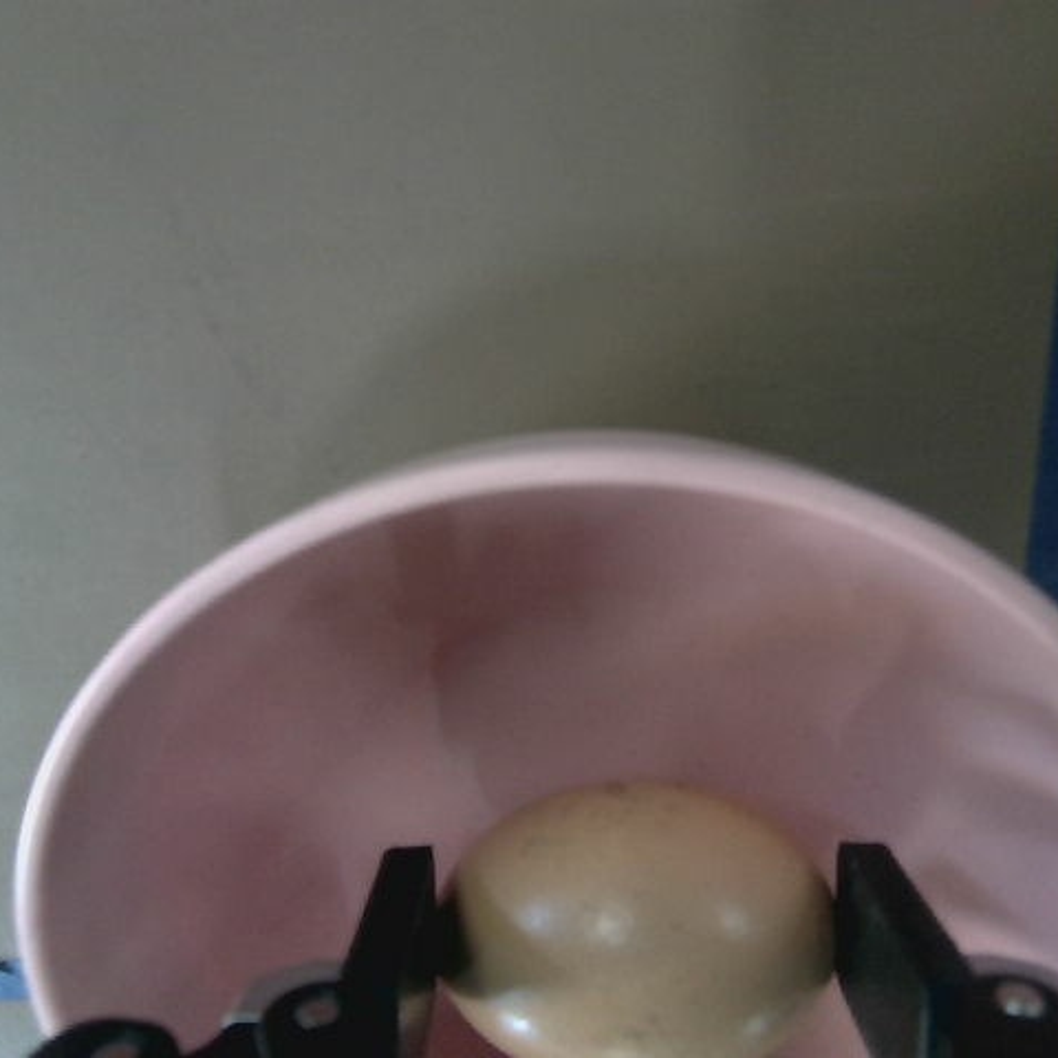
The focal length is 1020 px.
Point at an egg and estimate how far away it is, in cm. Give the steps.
Location: (640, 920)
Endpoints: (450, 920), (829, 920)
Size in the image = 829 - 450 = 379 px
Real size ≈ 5.3 cm
Depth = focal length · real size / size in the image = 1020 · 5.3 / 379 = 14.3 cm
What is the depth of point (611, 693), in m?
0.16
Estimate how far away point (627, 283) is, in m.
0.14
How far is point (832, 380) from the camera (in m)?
0.15
